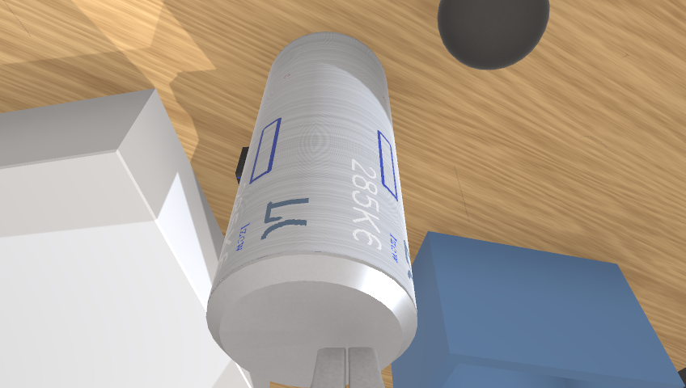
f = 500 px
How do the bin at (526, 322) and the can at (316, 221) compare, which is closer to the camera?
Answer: the can
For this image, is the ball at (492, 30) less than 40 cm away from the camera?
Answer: yes
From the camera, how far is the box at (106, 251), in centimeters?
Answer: 22.4 cm
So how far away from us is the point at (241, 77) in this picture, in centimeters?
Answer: 22.4 cm
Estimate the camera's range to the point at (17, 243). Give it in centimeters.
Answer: 22.1 cm
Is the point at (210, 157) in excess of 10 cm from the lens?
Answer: yes
